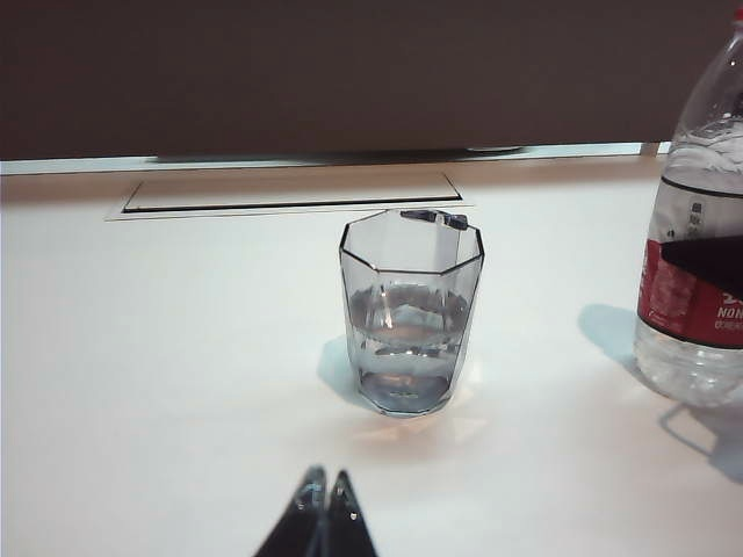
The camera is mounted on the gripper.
From the hand's current position, the bottle is to the right.
The bottle lies ahead of the gripper tips, along the gripper axis, by 19.1 cm.
